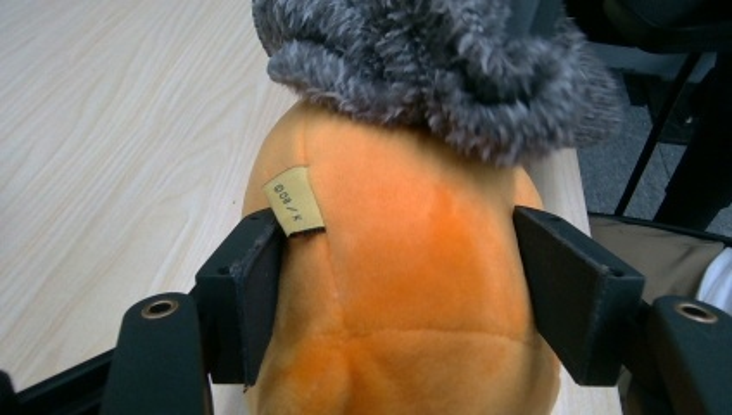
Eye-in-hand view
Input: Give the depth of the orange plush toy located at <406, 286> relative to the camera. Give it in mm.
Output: 77 millimetres
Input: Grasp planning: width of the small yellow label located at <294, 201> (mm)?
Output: 10 millimetres
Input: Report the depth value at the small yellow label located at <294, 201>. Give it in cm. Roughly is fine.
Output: 8 centimetres
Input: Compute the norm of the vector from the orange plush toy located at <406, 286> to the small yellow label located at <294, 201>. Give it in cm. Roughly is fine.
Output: 3 centimetres
